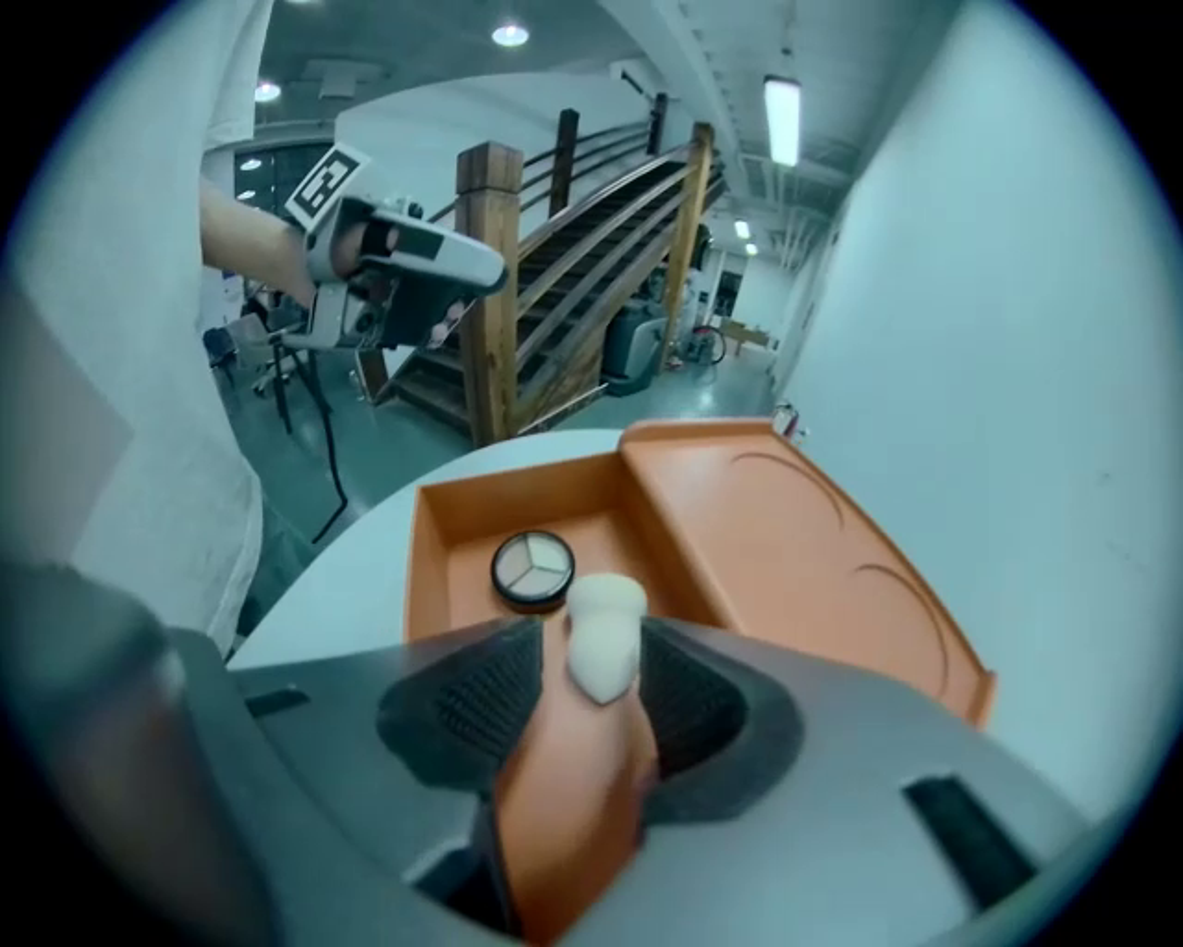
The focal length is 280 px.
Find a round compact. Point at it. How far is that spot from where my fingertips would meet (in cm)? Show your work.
Where the fingertips would meet: at (577, 609), depth ≈ 10.7 cm
Round compact: at (533, 572), depth ≈ 15.3 cm
Ahead = object depth − fingertip depth = 15.3 − 10.7 = 4.6 cm
Right of the fingertips ≈ -2.9 cm
Down from the fingertips ≈ 0.1 cm
Distance = √(ahead² + right² + down²) = √(4.6² + (-2.9)² + 0.1²) = 5.4 cm
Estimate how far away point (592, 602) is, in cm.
12.5
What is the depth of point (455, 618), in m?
0.14
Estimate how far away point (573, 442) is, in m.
0.29
